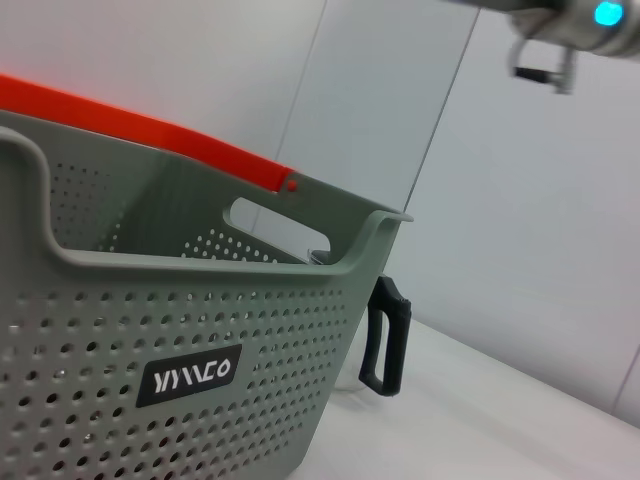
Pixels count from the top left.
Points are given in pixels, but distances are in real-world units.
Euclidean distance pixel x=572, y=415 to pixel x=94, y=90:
66.3 centimetres
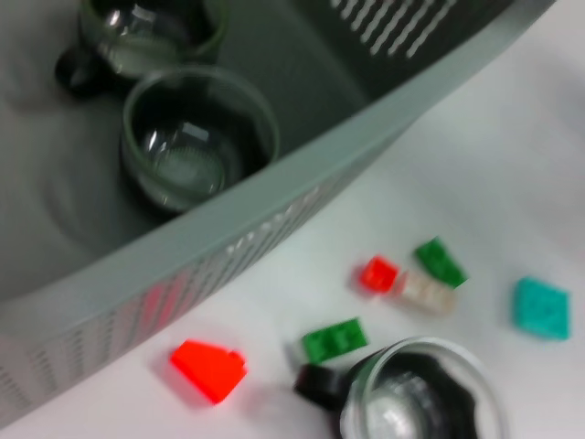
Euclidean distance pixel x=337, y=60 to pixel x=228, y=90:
11.4 centimetres
